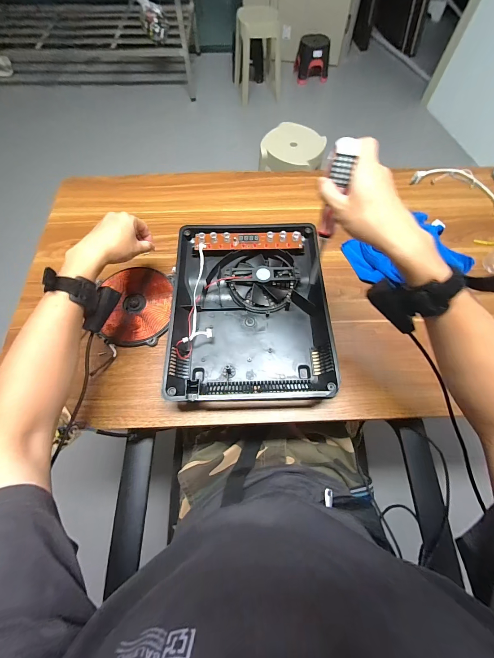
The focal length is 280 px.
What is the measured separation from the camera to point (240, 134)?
81.59 inches

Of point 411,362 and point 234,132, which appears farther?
point 234,132

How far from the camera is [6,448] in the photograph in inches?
11.46

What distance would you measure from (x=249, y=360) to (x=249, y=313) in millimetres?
88

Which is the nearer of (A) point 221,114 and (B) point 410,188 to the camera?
(B) point 410,188

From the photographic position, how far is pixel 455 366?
310mm

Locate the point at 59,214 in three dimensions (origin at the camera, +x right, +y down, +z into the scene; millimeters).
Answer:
(-431, -266, 646)

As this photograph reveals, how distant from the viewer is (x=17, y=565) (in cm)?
23.3

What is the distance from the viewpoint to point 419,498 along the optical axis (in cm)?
49.8

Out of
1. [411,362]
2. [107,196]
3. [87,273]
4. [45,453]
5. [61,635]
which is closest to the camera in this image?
[61,635]

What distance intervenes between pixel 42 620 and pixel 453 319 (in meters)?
0.44

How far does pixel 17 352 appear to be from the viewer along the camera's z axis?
323mm

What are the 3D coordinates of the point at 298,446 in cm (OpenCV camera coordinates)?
(10.7, 23.8, 59.3)

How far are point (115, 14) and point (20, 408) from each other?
2.71m

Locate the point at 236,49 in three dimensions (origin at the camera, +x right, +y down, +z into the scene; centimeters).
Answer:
(-7.0, -200.0, 190.2)

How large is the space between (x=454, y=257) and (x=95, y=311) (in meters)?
0.62

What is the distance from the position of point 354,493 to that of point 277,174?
0.73 metres

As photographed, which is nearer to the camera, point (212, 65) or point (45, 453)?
point (45, 453)

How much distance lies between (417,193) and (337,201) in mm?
521

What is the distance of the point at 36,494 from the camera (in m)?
0.27

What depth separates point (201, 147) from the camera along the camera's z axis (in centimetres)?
218.8

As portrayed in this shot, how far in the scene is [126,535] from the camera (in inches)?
19.46

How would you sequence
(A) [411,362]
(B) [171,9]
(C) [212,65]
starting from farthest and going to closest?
(C) [212,65] → (B) [171,9] → (A) [411,362]
